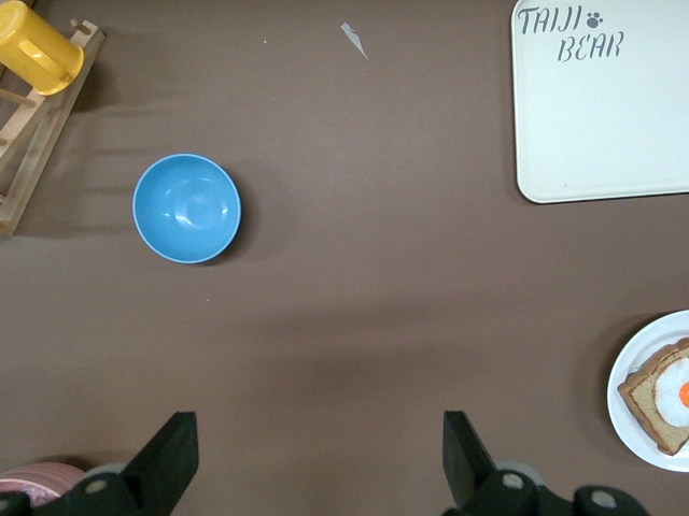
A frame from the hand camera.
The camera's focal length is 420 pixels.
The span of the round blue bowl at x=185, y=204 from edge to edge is 0.131 m.
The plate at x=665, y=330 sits 0.548 m from the camera.
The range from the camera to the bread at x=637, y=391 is 0.536 m.
